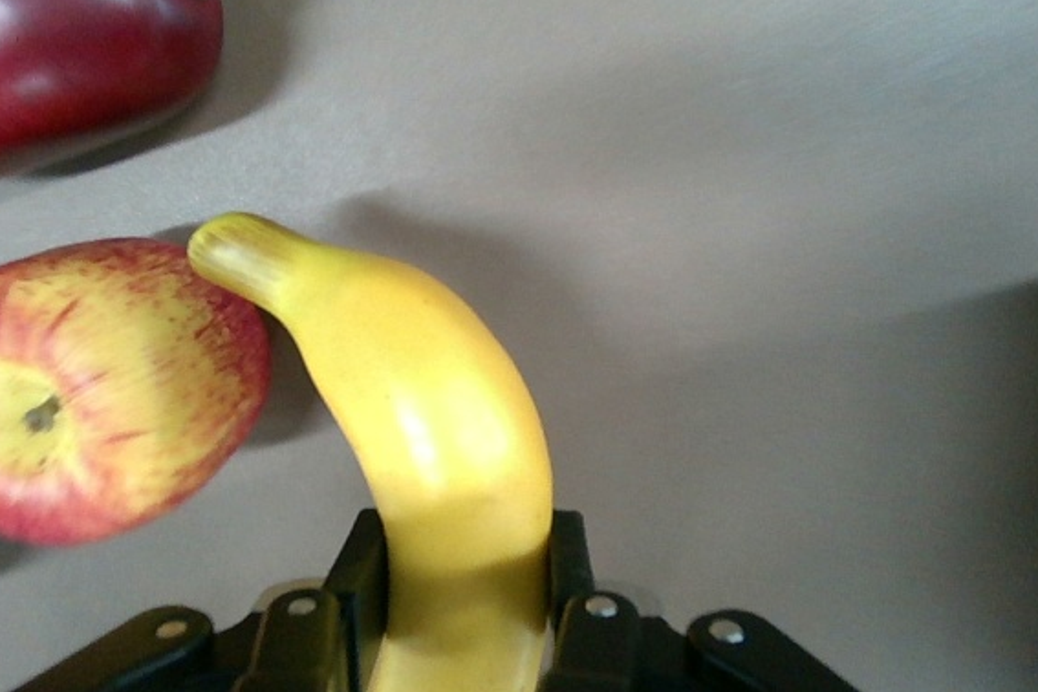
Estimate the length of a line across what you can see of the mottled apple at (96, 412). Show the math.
Actual span: about 6.9 cm
Opposite edges: (96, 242), (96, 539)
Span in pixels = 539 - 242 = 297 px
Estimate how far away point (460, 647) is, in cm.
14.0
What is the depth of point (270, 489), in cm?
22.3
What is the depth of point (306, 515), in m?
0.225
